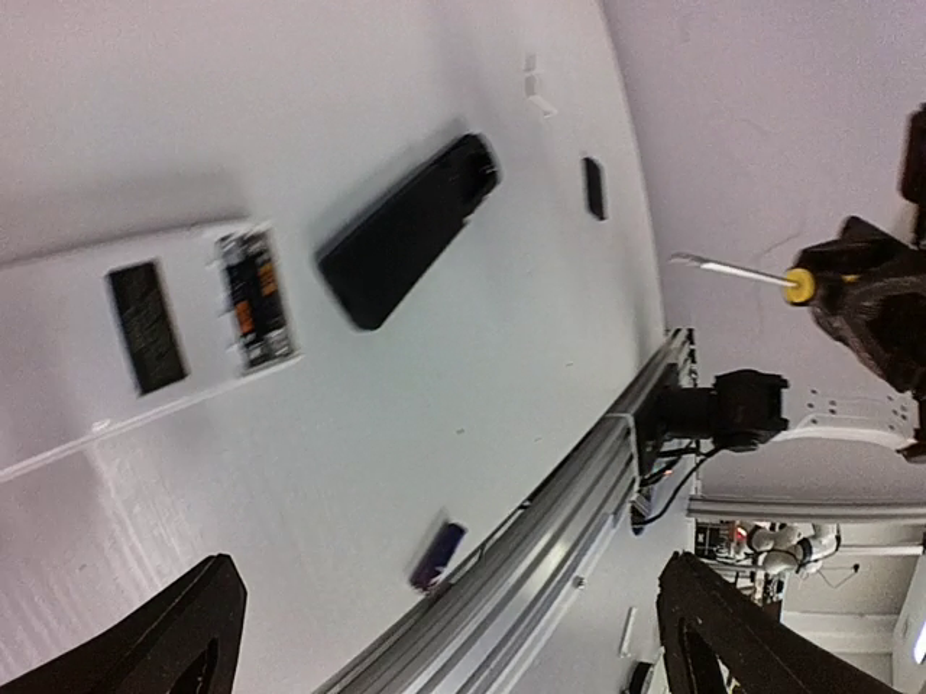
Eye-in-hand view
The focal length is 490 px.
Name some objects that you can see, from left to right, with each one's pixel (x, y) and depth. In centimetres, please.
1. white box: [67, 379]; 10.5 cm
2. dark blue small block: [439, 554]; 24.2 cm

